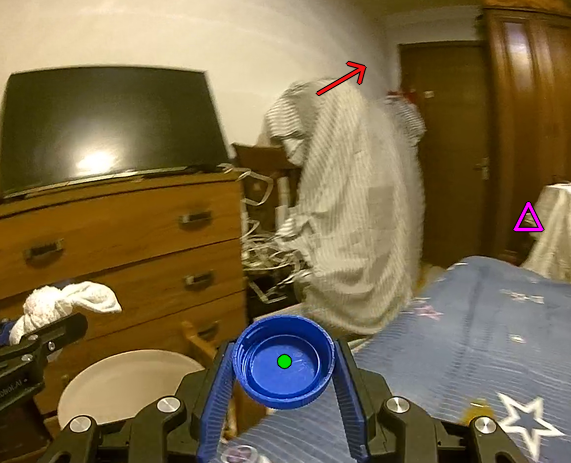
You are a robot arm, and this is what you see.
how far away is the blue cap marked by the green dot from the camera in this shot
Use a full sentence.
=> The depth of the blue cap marked by the green dot is 0.11 meters.
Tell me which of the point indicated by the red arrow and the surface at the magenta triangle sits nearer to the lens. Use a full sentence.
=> Out of the point indicated by the red arrow and the surface at the magenta triangle, closest to the camera is the surface at the magenta triangle.
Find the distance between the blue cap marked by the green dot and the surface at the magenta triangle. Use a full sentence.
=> The real-world distance between the blue cap marked by the green dot and the surface at the magenta triangle is approximately 1.81 meters.
